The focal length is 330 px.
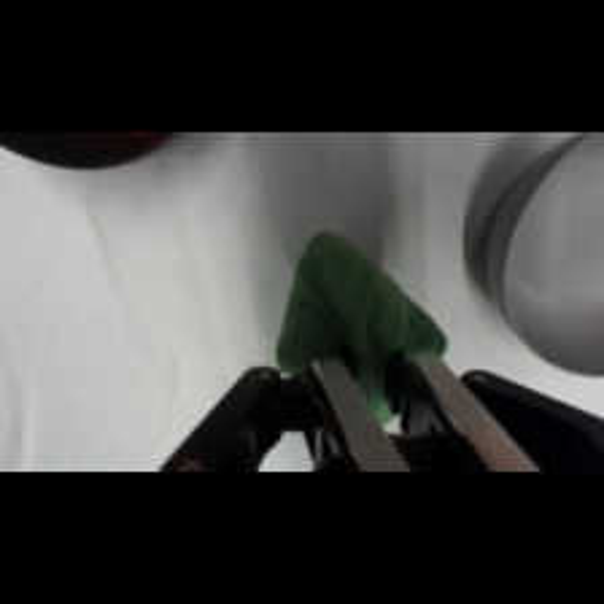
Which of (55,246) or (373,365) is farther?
(55,246)

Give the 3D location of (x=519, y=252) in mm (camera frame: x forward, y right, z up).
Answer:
(256, 169, 42)

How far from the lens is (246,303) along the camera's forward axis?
0.27 metres

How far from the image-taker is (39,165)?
0.775 ft

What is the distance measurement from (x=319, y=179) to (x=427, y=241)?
0.10 m

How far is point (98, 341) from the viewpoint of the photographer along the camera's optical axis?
281 mm

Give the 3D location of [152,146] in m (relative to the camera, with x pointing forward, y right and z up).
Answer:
(0.180, -0.083, 0.088)

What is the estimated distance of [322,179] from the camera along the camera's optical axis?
242mm

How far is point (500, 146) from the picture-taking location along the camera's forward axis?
0.24 meters

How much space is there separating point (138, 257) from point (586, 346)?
0.35 metres

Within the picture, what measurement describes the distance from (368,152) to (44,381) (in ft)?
1.11

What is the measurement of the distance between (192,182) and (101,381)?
19.6 cm

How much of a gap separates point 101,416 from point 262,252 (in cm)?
22.0

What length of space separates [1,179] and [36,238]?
0.04m

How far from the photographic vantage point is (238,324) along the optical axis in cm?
27.9

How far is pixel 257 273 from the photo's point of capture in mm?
264

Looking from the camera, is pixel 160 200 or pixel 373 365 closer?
pixel 373 365

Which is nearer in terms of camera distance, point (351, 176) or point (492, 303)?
point (351, 176)

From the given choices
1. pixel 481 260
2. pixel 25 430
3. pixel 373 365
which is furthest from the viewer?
pixel 25 430

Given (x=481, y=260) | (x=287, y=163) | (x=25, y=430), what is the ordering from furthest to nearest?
1. (x=25, y=430)
2. (x=481, y=260)
3. (x=287, y=163)

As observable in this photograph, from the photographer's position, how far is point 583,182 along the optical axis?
0.24m

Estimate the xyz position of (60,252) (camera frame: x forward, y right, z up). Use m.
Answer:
(0.256, -0.191, 0.043)

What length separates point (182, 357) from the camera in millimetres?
287
